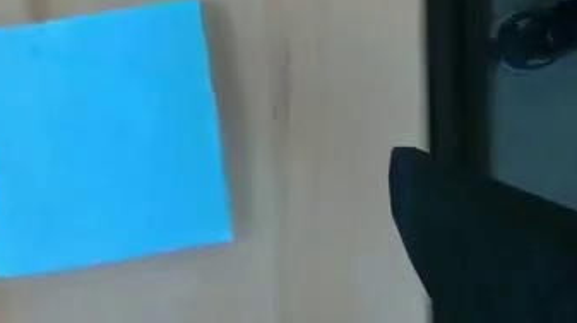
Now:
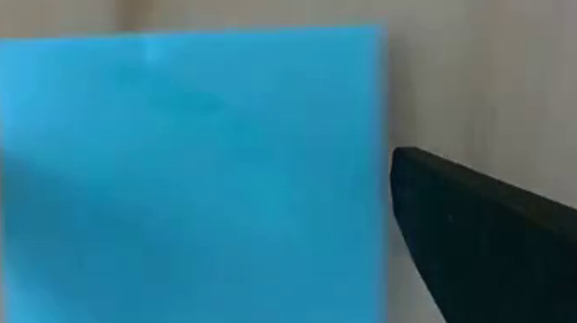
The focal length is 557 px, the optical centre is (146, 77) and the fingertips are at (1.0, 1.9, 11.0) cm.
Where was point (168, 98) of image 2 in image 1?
[68, 60]
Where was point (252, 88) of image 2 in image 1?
[124, 48]
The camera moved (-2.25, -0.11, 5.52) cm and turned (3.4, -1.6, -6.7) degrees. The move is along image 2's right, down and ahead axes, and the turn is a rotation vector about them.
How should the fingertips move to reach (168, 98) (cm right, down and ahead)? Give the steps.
Match in image 1: (68, 60)
Lens distortion: small
Corrected for the turn = (68, 60) rotated by (-3.4, 1.6, 6.7) degrees = (84, 85)
Parallax in x = 84 − 168 = -84 px
Pixels from centre = 84 − 146 = -62 px
Depth = (focal length × move right − pixels from centre × move ahead) ÷ parallax = (557 × (-2.25) − (-62) × 5.52) ÷ (-84) = (-1253.25 − (-342.24)) ÷ (-84) = -911.01 ÷ (-84) = 10.8 cm
Right of the camera = (x − centre x) × depth ÷ focal length = (168 − 146) × 10.8 ÷ 557 = 0.4 cm
Down from the camera = (y − centre y) × depth ÷ focal length = (98 − 77) × 10.8 ÷ 557 = 0.4 cm
From the fingertips = (right, down, depth) − fingertips = (0.4, 0.4, 10.8) − (1.0, 1.9, 11.0) = (-0.6, -1.5, -0.2) cm
If I closed now, would that point be between the fingertips? maybe
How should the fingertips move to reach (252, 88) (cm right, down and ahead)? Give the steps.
Match in image 1: (124, 48)
Lens distortion: small
Corrected for the turn = (124, 48) rotated by (-3.4, 1.6, 6.7) degrees = (141, 80)
Parallax in x = 141 − 252 = -111 px
Pixels from centre = 141 − 146 = -5 px
Depth = (focal length × move right − pixels from centre × move ahead) ÷ parallax = (557 × (-2.25) − (-5) × 5.52) ÷ (-111) = (-1253.25 − (-27.6)) ÷ (-111) = -1225.65 ÷ (-111) = 11.0 cm
Right of the camera = (x − centre x) × depth ÷ focal length = (252 − 146) × 11.0 ÷ 557 = 2.1 cm
Down from the camera = (y − centre y) × depth ÷ focal length = (88 − 77) × 11.0 ÷ 557 = 0.2 cm
From the fingertips = (right, down, depth) − fingertips = (2.1, 0.2, 11.0) − (1.0, 1.9, 11.0) = (1.1, -1.7, 0.0) cm
If I closed now, would that point be between the fingertips? maybe
